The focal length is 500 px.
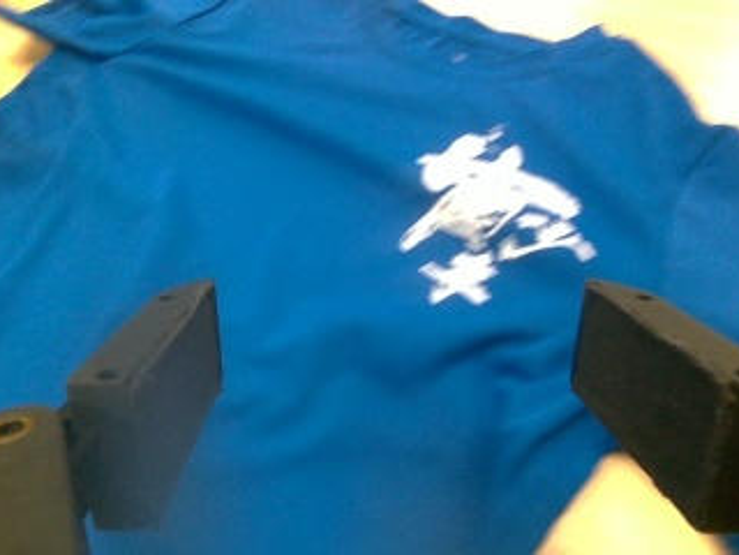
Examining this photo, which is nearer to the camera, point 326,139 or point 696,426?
point 696,426

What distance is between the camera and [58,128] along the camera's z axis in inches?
9.66

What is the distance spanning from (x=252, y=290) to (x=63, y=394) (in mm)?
72

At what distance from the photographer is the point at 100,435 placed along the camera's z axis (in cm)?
5.9

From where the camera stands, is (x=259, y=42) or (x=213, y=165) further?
(x=259, y=42)

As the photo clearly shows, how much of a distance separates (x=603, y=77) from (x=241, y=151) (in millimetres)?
176

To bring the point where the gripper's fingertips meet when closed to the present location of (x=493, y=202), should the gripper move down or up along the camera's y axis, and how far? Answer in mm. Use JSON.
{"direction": "up", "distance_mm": 36}

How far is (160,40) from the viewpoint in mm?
284

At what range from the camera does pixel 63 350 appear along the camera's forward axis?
6.83 inches

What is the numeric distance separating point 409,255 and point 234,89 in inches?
5.44

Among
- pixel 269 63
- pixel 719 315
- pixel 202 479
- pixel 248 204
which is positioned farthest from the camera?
pixel 269 63

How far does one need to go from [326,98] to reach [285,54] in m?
0.047

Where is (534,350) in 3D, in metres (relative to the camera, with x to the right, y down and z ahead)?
(0.053, 0.023, 0.163)

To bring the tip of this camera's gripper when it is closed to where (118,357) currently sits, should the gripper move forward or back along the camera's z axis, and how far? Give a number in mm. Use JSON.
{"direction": "back", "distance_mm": 47}

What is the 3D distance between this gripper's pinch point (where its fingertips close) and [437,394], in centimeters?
5.6

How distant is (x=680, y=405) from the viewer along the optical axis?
0.075 metres

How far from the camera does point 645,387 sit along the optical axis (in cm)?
8.3

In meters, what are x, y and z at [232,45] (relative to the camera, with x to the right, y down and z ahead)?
(-0.077, -0.130, 0.277)

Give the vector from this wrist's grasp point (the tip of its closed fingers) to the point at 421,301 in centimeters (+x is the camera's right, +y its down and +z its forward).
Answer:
(1.3, 0.2, 6.4)

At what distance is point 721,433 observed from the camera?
0.225 feet

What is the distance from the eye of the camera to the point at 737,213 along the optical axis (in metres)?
0.193

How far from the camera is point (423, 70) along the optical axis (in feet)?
0.837

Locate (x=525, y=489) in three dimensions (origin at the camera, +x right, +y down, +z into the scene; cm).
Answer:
(4.3, 5.9, 14.1)

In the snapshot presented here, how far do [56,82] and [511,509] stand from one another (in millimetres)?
302

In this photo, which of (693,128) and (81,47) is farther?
(81,47)

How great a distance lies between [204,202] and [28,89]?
0.148 metres

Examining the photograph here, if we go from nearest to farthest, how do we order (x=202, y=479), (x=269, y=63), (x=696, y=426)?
(x=696, y=426) < (x=202, y=479) < (x=269, y=63)
